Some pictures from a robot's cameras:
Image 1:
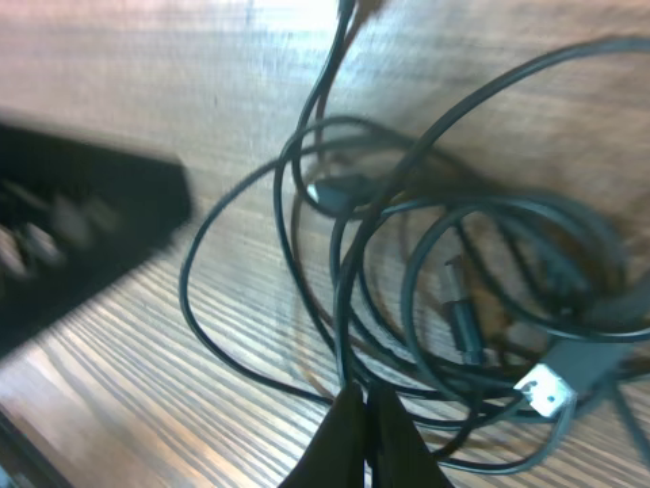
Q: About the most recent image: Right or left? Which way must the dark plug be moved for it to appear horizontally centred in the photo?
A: Left
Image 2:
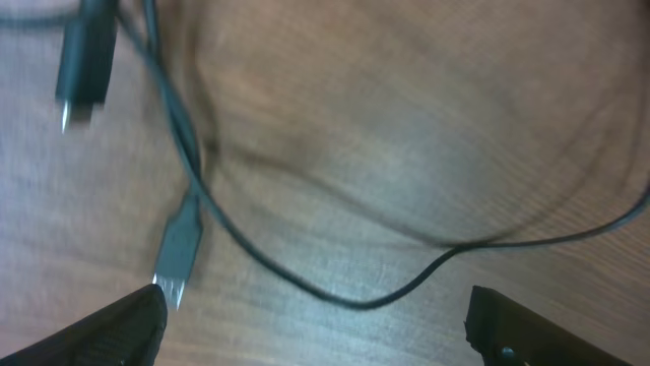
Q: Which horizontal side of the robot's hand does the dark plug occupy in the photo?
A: Left
